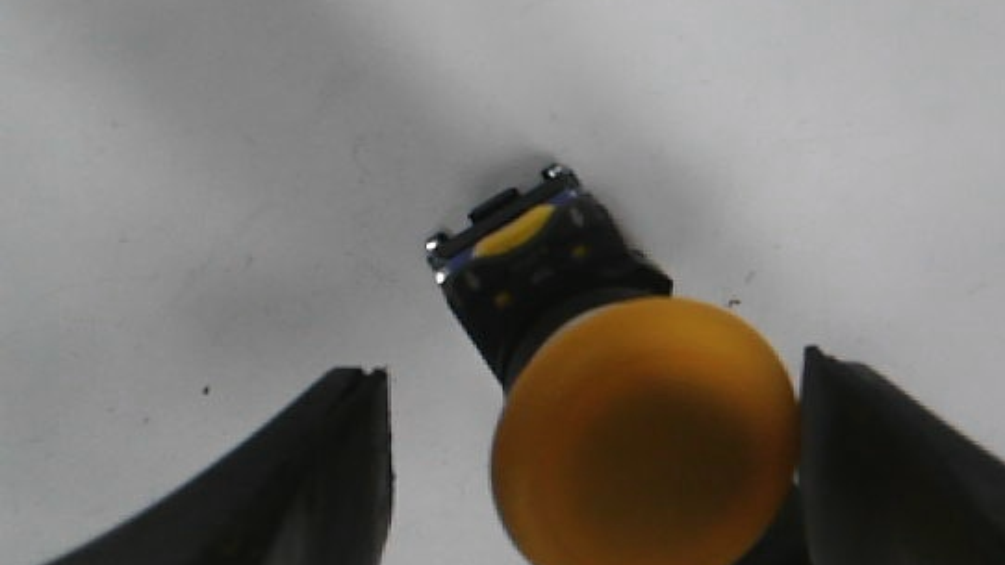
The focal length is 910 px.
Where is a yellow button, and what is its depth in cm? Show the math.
Location: (644, 456)
Edge pixels: (494, 448), (798, 448)
Size in the image = 798 - 494 = 304 px
True size ≈ 3.8 cm
Depth = focal length * true size / size in the image = 910 * 3.8 / 304 = 11.4 cm
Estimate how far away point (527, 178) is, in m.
0.175
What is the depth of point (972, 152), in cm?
20.2
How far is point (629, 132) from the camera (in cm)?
17.9
